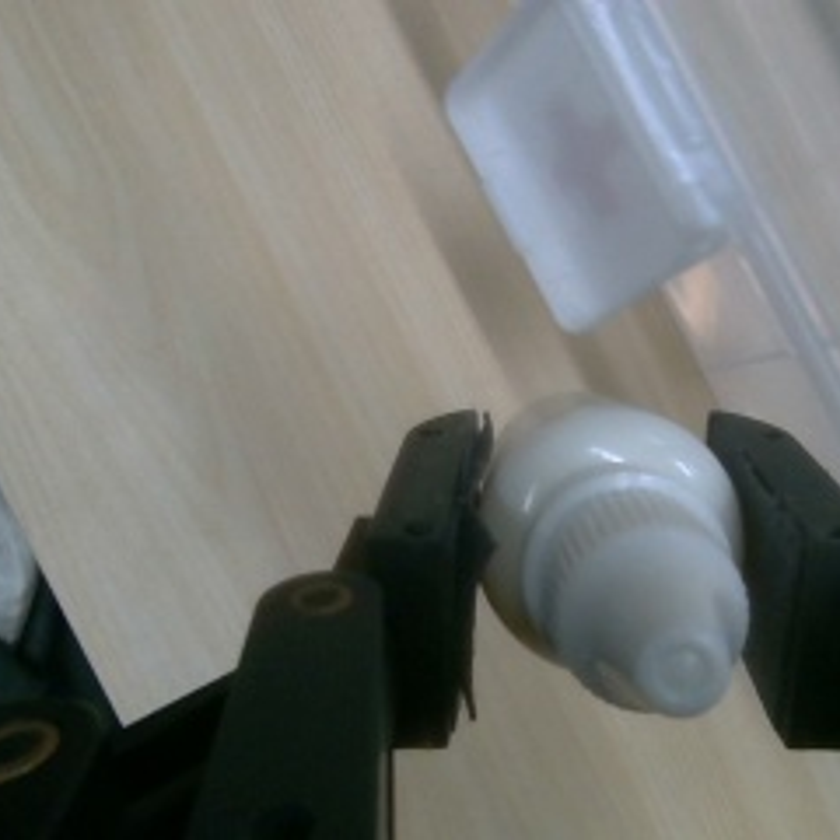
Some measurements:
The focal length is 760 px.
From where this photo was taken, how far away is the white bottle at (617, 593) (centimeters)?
7.1 cm
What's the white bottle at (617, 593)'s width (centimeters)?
2.7 cm
